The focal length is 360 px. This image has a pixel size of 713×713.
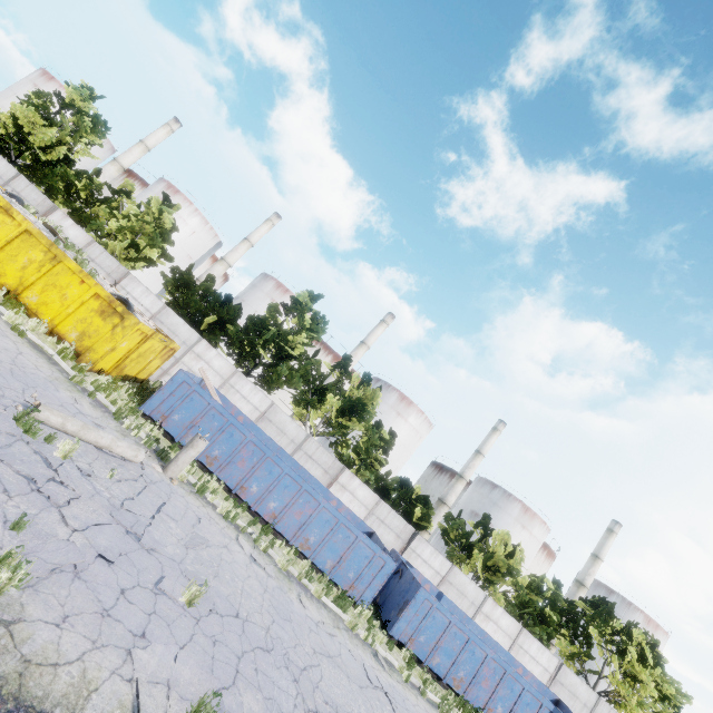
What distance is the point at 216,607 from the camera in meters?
7.17

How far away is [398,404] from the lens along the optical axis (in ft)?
174

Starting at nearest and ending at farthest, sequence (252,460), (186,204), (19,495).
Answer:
(19,495) < (252,460) < (186,204)

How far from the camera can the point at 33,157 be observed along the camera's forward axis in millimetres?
23406

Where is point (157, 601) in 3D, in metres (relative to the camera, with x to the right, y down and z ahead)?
(-3.45, 4.25, 6.19)

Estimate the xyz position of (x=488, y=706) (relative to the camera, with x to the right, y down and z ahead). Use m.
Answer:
(5.17, 13.73, 13.97)

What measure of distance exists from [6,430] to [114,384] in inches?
261

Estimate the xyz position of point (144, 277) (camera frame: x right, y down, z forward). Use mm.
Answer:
(-31347, -11601, 52656)

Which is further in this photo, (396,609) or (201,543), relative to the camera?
(396,609)

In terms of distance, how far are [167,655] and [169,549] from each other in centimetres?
274

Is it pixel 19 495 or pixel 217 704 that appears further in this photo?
pixel 19 495

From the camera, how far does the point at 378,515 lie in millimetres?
21328

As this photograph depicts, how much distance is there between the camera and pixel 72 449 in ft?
24.8

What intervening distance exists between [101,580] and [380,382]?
50750 millimetres

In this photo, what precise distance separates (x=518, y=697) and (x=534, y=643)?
9221 millimetres

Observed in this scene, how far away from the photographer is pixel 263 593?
935cm

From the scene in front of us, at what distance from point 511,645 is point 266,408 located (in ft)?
66.7

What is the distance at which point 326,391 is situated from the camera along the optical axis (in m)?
28.6

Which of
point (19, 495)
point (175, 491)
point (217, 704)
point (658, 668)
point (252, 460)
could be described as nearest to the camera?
point (217, 704)

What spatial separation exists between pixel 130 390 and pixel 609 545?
228 ft

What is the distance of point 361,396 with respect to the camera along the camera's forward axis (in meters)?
24.8

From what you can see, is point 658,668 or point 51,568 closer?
point 51,568

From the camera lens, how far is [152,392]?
638 inches
